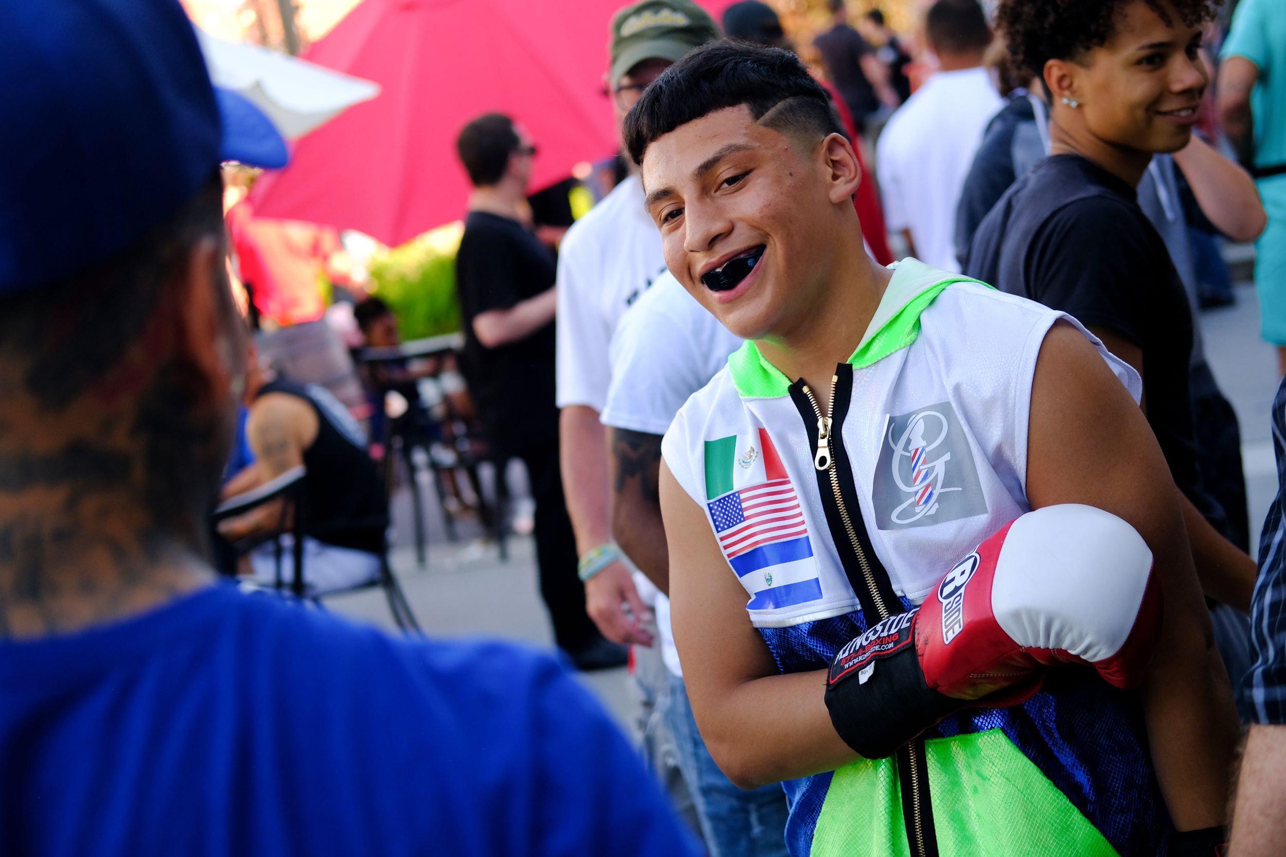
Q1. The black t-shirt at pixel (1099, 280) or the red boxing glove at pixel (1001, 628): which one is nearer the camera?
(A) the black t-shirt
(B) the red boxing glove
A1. B

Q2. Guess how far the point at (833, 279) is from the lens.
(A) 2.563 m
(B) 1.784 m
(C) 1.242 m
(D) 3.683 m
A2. B

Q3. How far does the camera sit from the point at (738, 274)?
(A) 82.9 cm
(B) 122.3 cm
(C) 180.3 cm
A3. C

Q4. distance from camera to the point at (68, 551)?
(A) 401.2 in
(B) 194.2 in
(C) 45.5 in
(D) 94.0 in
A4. C

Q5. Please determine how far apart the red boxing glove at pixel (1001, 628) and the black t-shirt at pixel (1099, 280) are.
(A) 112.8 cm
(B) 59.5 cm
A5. B

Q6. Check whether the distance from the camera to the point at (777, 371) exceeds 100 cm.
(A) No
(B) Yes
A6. B

